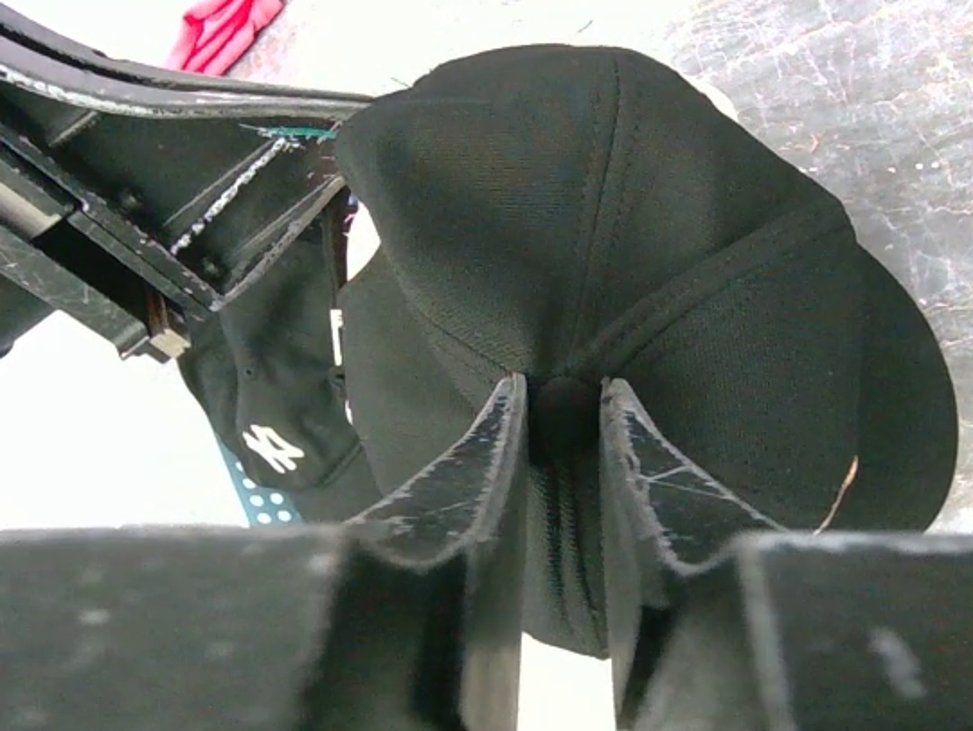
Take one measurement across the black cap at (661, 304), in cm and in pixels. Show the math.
True span ≈ 15.8 cm
Edges: (357, 425), (852, 229)
Span in the image = √((852 − 357)² + (425 − 229)²) = 532 px
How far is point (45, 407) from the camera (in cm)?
68.9
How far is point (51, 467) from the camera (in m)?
0.694
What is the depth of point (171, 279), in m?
0.200
